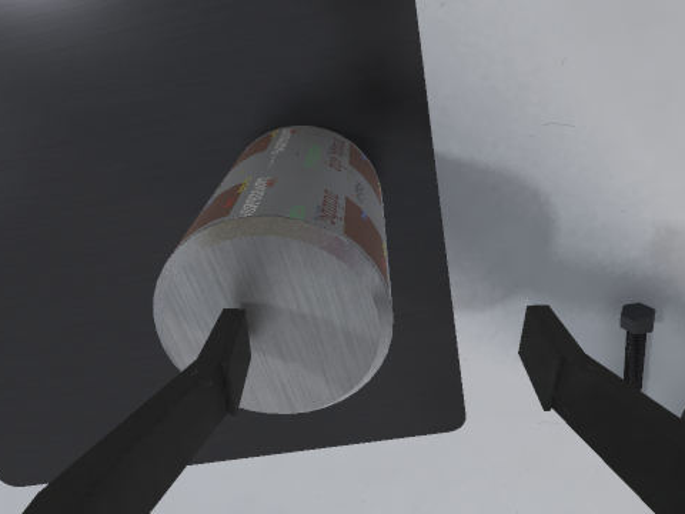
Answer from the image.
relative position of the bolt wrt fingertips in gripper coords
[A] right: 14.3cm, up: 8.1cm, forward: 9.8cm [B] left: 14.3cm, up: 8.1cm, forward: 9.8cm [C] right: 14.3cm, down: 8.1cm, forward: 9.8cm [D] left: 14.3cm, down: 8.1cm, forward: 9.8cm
C
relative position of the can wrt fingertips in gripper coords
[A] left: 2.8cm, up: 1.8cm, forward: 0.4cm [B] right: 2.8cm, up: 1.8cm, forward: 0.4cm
A
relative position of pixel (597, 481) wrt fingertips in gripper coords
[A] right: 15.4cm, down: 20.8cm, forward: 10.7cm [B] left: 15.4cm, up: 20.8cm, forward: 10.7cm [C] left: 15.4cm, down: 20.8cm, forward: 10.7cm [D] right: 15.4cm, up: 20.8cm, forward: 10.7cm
A
